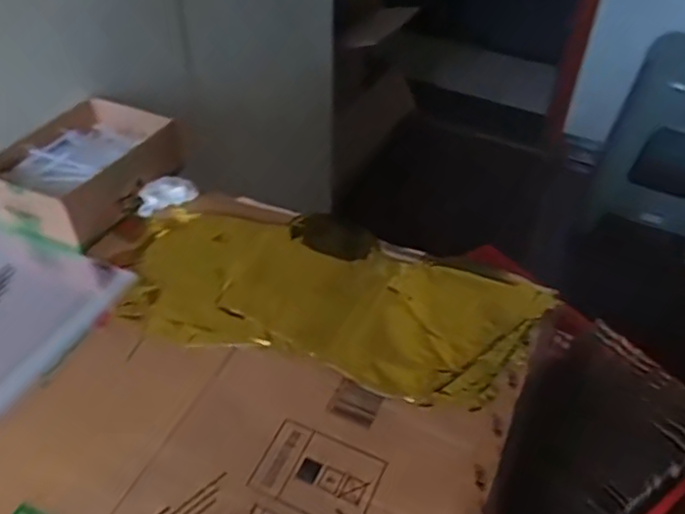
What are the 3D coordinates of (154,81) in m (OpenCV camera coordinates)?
(-0.293, -0.273, 0.995)

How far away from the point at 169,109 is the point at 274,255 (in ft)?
1.514

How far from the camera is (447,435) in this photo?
535 mm

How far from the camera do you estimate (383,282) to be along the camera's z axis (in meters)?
0.637

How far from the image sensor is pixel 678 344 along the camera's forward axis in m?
1.264

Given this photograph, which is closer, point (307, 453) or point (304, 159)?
point (307, 453)

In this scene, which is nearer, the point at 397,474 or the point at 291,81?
the point at 397,474

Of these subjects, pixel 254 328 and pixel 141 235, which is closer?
pixel 254 328

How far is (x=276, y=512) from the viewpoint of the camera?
18.63 inches

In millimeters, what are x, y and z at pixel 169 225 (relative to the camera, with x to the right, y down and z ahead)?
(-198, -36, 730)

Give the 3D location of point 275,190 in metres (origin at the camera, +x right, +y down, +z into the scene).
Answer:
(-0.139, -0.137, 1.322)

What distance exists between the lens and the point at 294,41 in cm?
123.4

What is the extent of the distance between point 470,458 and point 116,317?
348 millimetres

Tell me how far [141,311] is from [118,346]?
0.153ft

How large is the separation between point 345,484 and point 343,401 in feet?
0.246

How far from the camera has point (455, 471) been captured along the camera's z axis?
1.665 feet

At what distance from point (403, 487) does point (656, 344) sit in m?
0.974

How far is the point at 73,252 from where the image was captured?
678 mm

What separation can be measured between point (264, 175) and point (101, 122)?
53.1 cm

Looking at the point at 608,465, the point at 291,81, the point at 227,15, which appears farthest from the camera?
the point at 291,81

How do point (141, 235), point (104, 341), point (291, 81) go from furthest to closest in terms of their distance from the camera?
point (291, 81) > point (141, 235) > point (104, 341)

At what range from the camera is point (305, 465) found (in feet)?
1.647

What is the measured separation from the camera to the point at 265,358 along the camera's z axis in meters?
0.576
